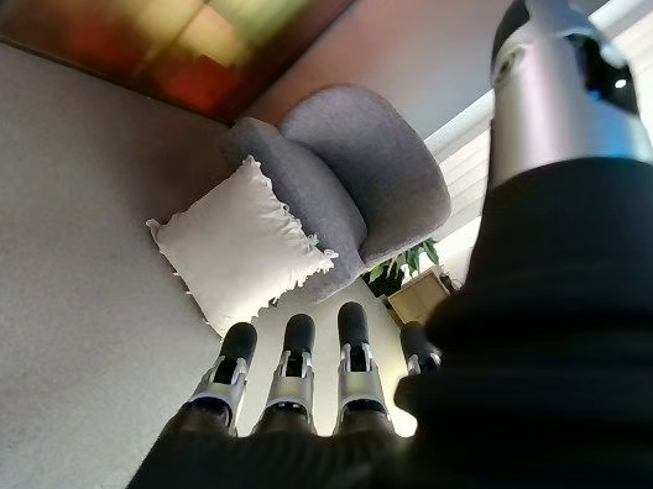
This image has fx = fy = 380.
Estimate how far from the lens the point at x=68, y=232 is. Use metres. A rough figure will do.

~0.93 m

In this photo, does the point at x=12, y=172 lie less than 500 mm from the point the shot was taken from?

No

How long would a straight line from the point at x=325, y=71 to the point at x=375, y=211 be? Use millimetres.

~796 mm

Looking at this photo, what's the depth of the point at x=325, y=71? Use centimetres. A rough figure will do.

~190 cm

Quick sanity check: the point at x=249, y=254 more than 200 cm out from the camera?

No

